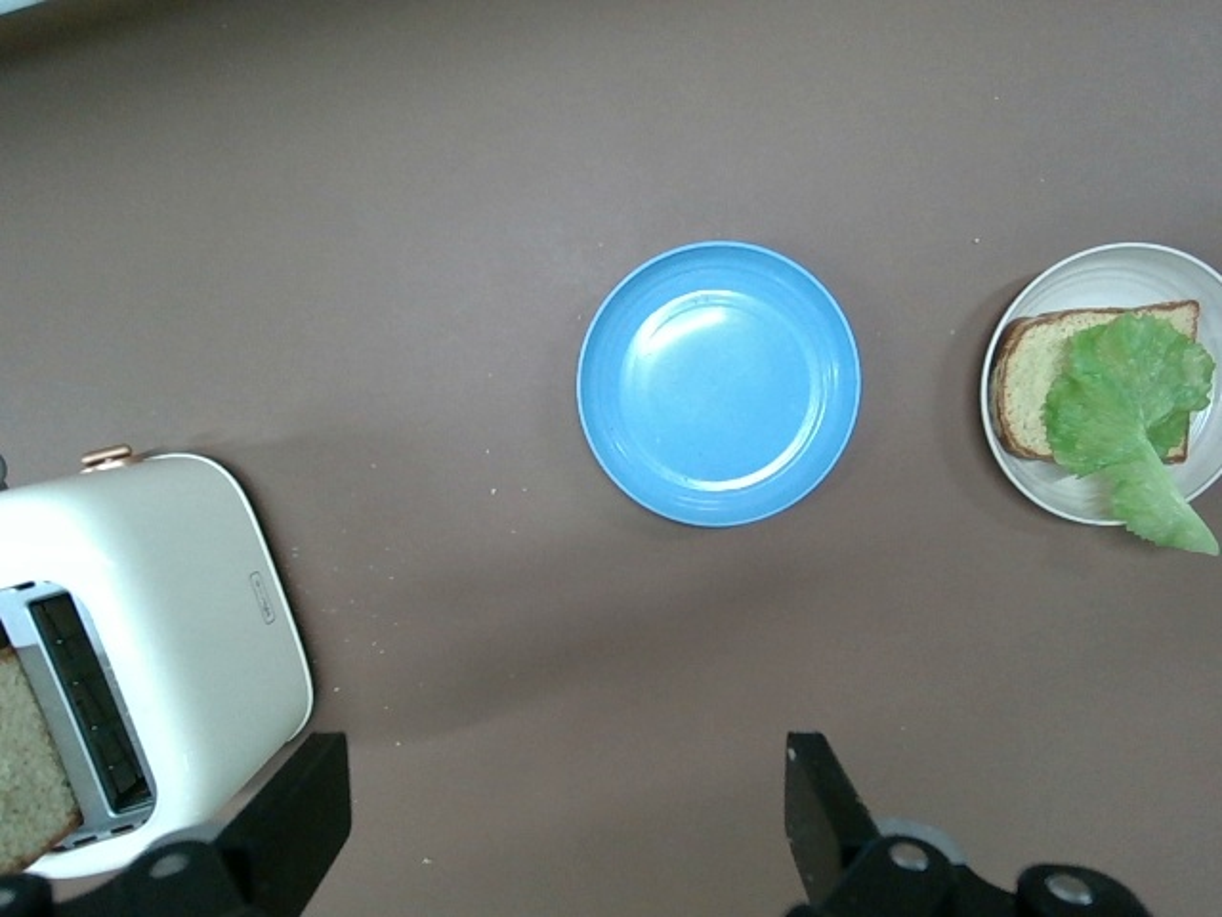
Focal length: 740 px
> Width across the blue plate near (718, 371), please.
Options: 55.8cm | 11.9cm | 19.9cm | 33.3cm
19.9cm
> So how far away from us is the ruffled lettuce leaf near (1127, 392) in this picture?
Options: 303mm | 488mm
488mm
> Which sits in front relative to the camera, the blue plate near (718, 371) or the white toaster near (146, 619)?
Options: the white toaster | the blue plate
the white toaster
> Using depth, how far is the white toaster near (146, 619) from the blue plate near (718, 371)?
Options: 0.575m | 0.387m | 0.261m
0.387m
